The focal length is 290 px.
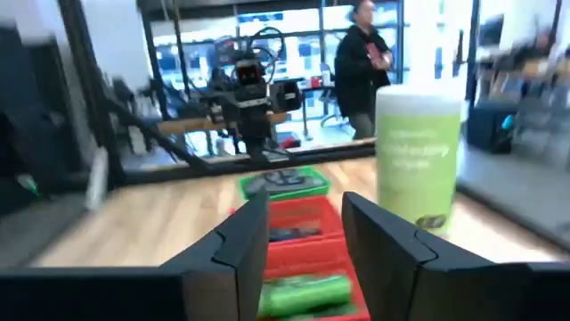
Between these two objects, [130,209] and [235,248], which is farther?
[130,209]

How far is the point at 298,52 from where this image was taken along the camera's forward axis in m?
4.046

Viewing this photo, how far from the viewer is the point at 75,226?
55.3 cm

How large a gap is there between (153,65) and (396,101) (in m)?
3.916

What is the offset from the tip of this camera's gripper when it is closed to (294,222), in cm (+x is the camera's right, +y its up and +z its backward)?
(0.7, -8.0, -34.7)

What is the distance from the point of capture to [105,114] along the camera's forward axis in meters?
0.691

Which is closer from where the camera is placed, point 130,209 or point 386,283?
point 386,283

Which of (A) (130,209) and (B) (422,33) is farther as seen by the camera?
(B) (422,33)

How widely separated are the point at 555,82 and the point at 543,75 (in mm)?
148

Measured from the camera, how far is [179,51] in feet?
12.225

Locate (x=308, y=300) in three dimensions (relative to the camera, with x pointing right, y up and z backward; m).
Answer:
(0.022, -0.120, -0.246)

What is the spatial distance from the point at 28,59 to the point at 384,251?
3.781 metres

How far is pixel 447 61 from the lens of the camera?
3.821 meters

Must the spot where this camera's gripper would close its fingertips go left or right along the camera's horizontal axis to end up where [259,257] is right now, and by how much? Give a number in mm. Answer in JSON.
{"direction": "left", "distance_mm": 18}

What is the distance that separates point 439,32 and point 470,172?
214.3 cm

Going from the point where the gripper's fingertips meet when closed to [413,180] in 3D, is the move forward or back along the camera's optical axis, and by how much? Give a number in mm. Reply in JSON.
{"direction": "forward", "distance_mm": 270}

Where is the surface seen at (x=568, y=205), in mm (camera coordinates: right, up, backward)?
(2073, -334, -2091)

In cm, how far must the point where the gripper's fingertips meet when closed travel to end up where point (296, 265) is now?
25.0

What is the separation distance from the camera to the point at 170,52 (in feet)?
12.184

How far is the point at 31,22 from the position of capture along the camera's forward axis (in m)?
2.907

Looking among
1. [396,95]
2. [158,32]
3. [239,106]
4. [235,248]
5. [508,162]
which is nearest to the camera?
[235,248]

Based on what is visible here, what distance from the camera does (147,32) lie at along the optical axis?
379.2cm

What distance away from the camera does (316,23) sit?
155.59 inches

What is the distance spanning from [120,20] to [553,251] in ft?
14.331

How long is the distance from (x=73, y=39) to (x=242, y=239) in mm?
789

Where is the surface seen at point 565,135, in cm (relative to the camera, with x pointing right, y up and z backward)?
(262.1, 21.7, -266.7)

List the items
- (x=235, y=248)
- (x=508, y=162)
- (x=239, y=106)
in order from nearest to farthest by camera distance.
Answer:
1. (x=235, y=248)
2. (x=239, y=106)
3. (x=508, y=162)
